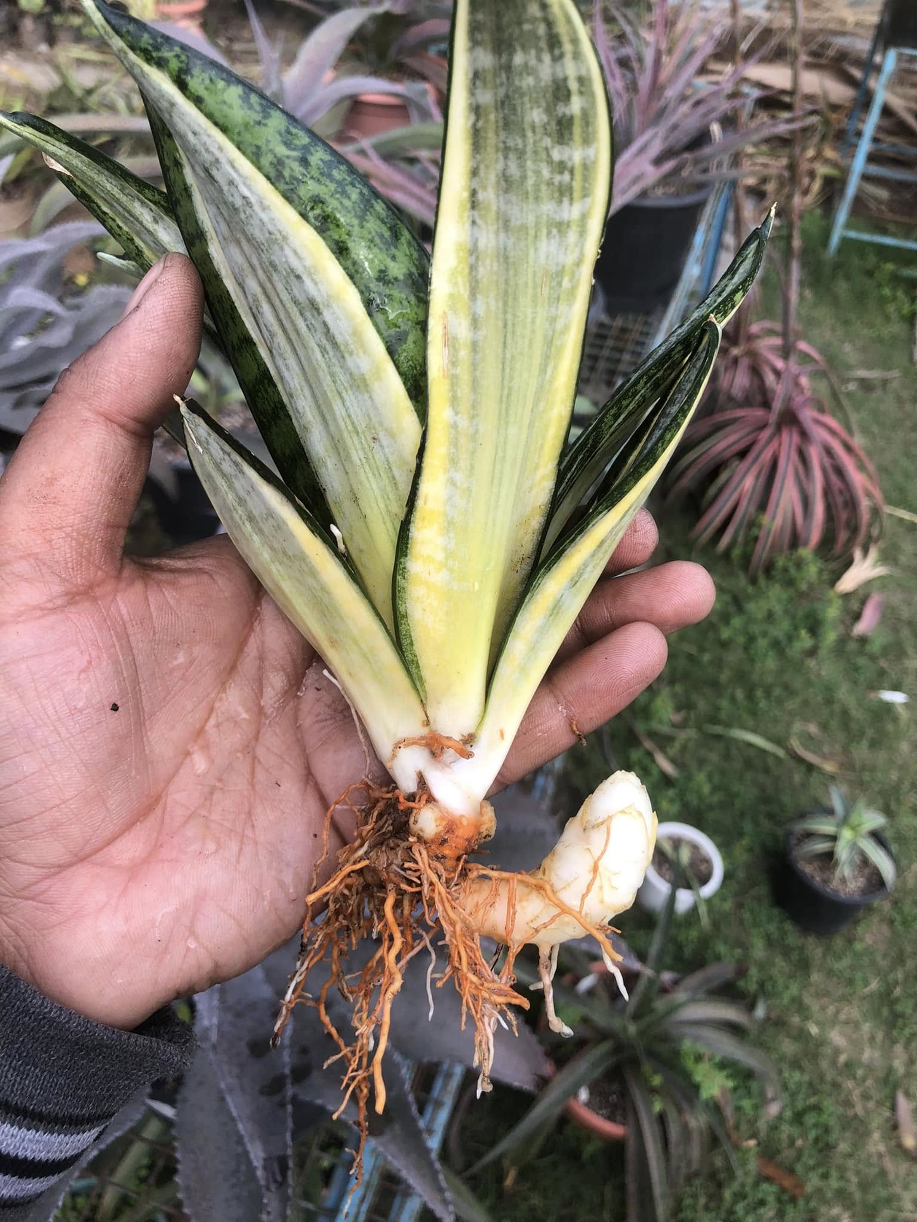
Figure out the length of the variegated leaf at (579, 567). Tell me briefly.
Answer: Around 12.1 cm, longest side.
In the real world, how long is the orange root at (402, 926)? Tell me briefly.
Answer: It's 10.8 cm long.
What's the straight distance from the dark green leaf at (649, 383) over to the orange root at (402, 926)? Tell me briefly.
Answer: About 14.7 cm apart.
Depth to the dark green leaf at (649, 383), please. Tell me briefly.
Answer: Close to 28.1 cm.
